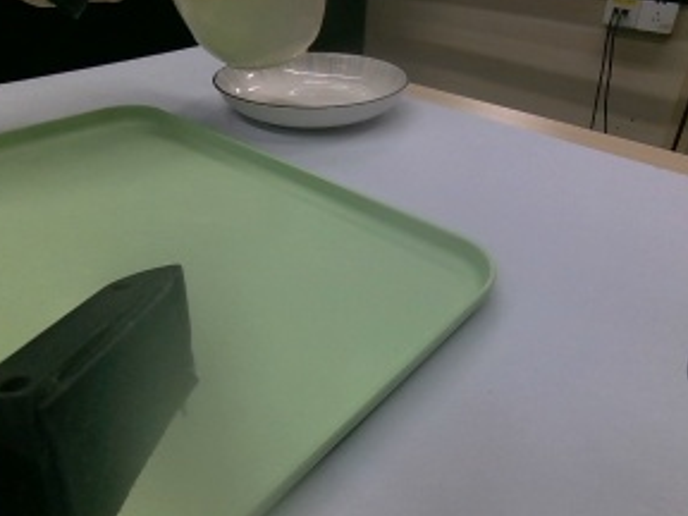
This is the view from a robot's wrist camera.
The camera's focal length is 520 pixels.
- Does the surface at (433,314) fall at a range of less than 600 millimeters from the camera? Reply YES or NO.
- YES
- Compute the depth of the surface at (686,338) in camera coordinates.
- Around 233 millimeters.
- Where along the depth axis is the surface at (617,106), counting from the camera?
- Close to 1386 millimeters.
